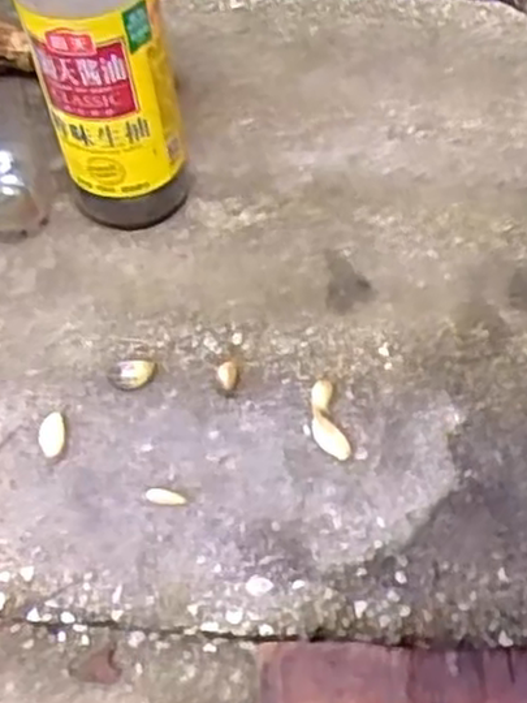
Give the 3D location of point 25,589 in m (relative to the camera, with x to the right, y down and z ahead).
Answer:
(-0.113, 0.112, 0.482)

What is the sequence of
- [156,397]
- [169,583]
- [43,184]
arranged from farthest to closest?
[43,184] > [156,397] > [169,583]

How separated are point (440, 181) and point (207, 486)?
24.5cm

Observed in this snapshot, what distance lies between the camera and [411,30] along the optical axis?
0.683m

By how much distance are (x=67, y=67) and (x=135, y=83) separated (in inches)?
1.44

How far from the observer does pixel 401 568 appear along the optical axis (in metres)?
0.472

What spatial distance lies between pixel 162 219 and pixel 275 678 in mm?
291

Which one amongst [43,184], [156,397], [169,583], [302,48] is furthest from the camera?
[302,48]

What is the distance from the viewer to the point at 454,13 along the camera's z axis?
27.06 inches

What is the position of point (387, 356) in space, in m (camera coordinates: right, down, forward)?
(0.069, 0.002, 0.537)

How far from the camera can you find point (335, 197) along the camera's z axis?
0.597 metres

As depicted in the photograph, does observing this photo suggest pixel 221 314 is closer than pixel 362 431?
No

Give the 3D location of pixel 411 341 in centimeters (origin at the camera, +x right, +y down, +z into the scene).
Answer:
(8.3, -0.6, 54.2)

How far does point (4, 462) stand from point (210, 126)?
0.854 ft

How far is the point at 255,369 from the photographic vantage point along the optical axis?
53.8cm

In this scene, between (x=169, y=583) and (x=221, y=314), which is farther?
(x=221, y=314)

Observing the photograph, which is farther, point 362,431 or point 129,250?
point 129,250

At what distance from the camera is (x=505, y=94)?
0.651 metres

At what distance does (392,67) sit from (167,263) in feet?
0.737

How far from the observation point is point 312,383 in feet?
1.727

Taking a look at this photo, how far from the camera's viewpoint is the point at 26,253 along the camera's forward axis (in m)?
0.590

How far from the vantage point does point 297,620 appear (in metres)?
0.466

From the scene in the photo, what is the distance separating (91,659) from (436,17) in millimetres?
491
